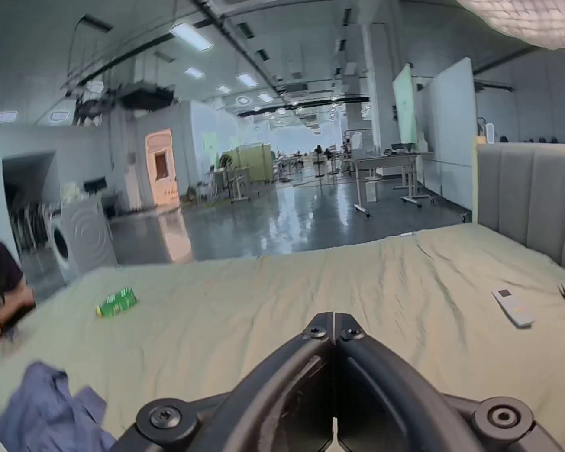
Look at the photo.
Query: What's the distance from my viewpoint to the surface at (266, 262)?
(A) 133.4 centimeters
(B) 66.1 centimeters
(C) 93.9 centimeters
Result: C
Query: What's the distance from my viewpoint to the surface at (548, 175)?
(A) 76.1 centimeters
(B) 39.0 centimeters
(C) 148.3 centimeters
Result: B
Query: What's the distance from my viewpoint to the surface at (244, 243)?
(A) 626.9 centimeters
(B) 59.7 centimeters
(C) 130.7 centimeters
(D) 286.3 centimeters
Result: D
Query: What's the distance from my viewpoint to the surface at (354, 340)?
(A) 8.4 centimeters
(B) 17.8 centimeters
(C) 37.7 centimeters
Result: A
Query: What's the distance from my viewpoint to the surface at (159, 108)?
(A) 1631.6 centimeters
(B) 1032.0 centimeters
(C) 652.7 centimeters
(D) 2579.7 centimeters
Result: C
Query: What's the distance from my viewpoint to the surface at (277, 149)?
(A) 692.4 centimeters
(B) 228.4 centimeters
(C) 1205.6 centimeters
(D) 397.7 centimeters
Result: A
